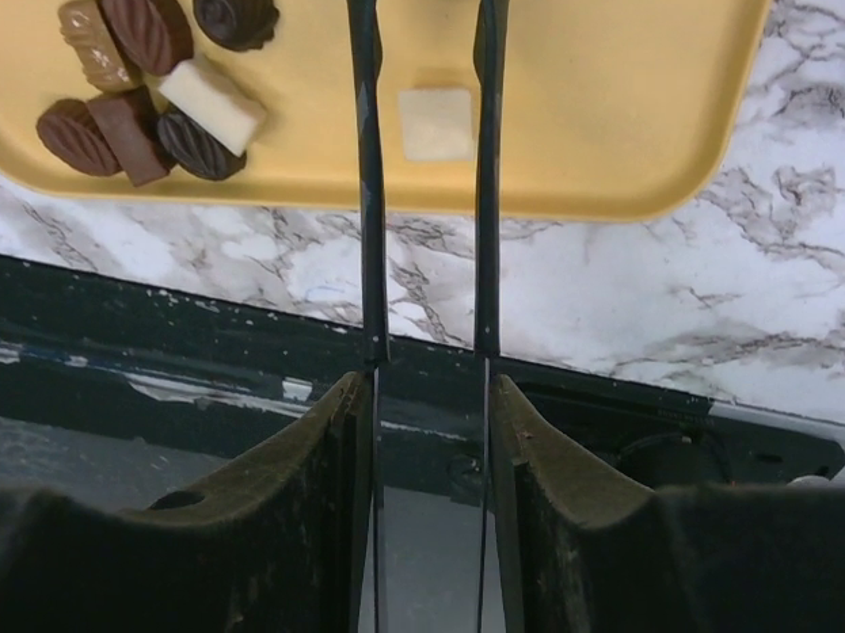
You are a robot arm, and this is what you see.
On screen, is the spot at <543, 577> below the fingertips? yes
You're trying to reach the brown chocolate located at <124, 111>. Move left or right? left
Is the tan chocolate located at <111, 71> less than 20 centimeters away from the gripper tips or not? yes
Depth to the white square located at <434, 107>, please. roughly 21.7 centimeters
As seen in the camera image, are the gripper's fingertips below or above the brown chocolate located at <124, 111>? below
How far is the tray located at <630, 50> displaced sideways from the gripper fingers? right 7.1 centimeters
